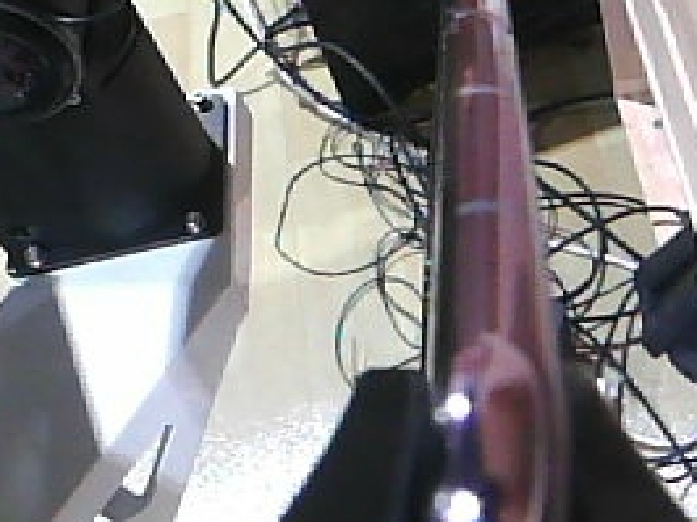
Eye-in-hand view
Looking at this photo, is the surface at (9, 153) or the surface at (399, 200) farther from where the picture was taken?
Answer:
the surface at (399, 200)
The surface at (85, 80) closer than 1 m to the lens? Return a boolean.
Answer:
true
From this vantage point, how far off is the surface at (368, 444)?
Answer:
about 0.099 m
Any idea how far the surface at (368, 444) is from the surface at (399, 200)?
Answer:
about 1.435 m
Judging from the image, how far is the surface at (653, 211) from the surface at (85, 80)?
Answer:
about 0.911 m
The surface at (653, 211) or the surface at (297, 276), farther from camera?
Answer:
the surface at (297, 276)
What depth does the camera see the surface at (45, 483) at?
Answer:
about 0.482 m
